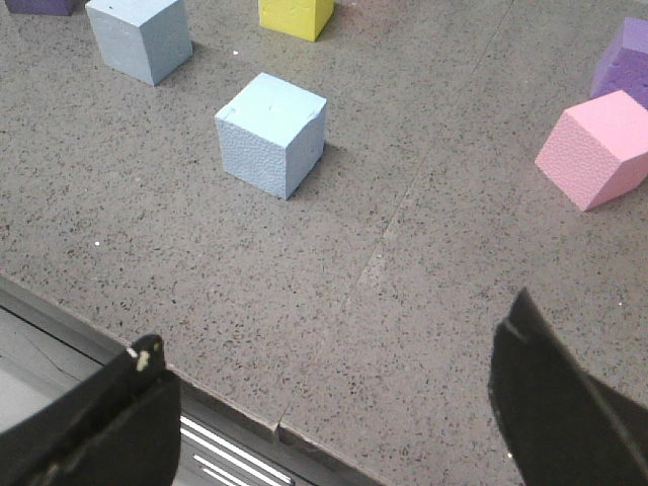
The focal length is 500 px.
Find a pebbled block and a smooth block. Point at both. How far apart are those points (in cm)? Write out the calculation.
Pebbled block: pixel (592, 156), depth ≈ 37.9 cm
Smooth block: pixel (302, 19), depth ≈ 50.1 cm
Gap across the image ≈ 27.2 cm
Depth gap = 50.1 − 37.9 = 12.2 cm
Total distance = √(gap across the image² + depth gap²) = √(27.2² + 12.2²) = 29.8 cm
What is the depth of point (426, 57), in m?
0.51
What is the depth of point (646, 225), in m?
0.40
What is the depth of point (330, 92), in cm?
47.3
